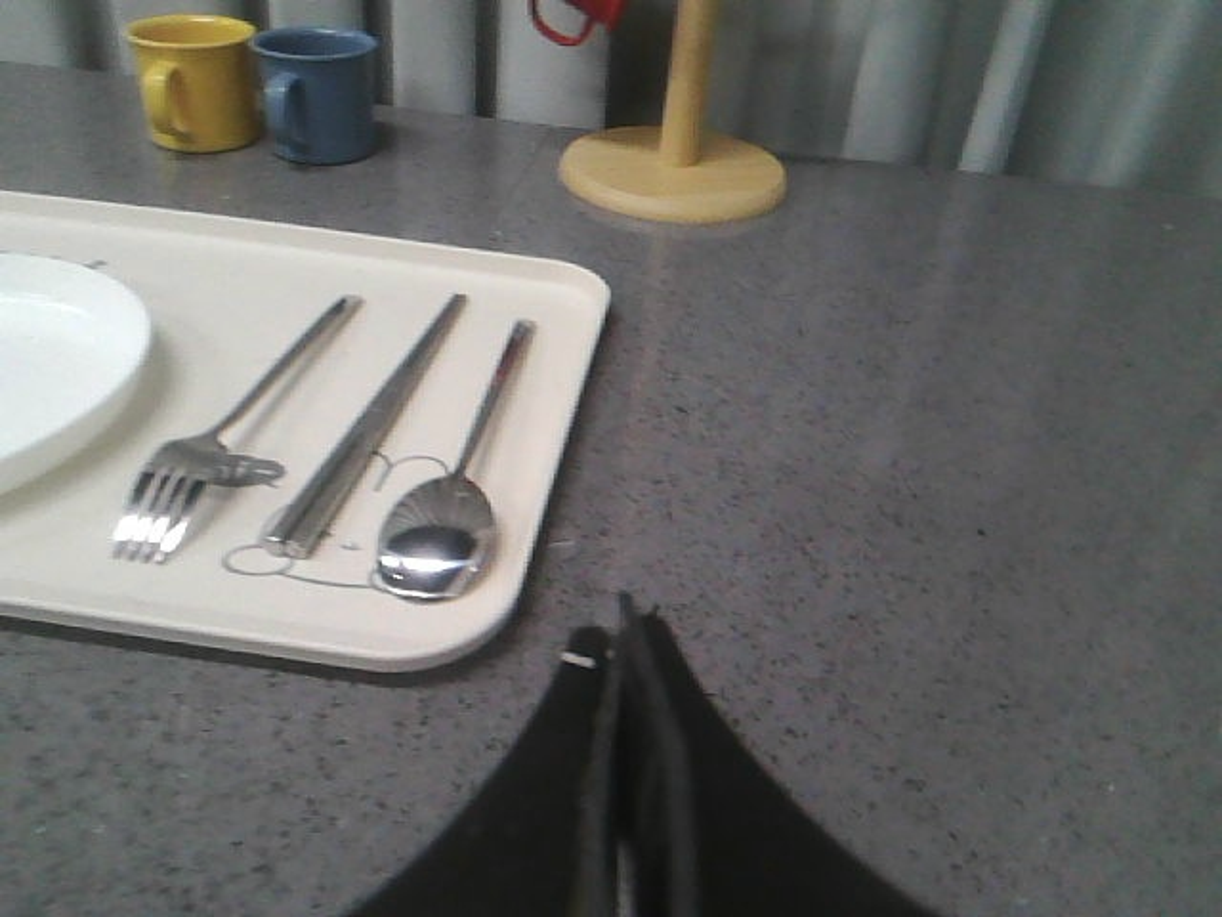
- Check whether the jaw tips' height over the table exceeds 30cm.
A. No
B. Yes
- A.
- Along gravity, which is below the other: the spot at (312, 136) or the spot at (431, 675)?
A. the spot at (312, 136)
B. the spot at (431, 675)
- B.
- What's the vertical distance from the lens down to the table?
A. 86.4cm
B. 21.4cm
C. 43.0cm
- B.
